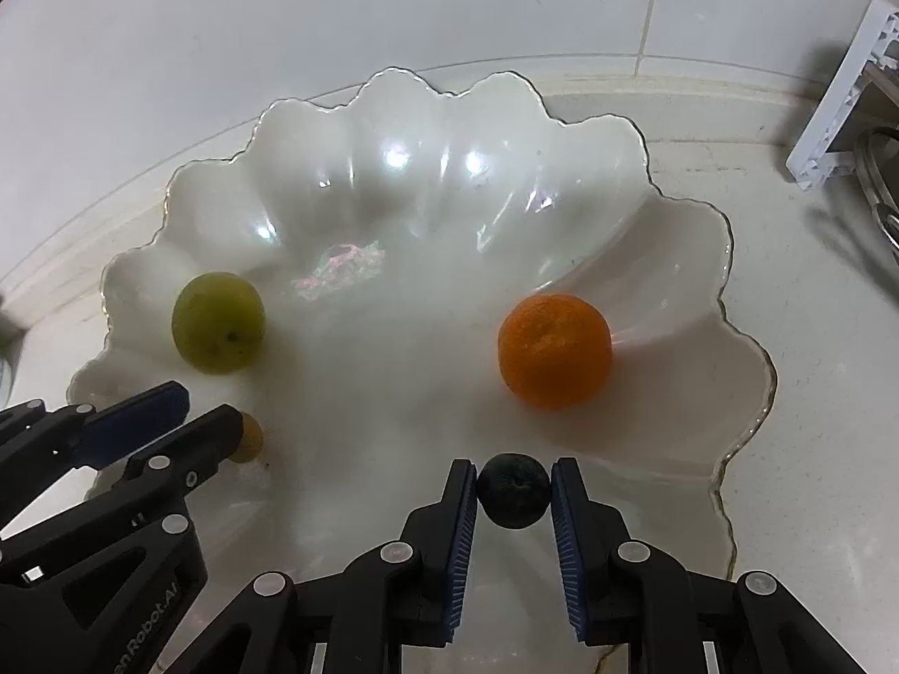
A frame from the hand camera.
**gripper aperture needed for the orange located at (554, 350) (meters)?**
It measures about 0.044 m.

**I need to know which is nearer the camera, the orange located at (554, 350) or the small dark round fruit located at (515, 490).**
The small dark round fruit is nearer.

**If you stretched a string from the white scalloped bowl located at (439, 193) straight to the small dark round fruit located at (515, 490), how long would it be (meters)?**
About 0.157 m apart.

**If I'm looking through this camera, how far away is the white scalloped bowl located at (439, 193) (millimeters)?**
207 mm or so.

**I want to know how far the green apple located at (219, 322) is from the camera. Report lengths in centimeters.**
Around 15.2 cm.

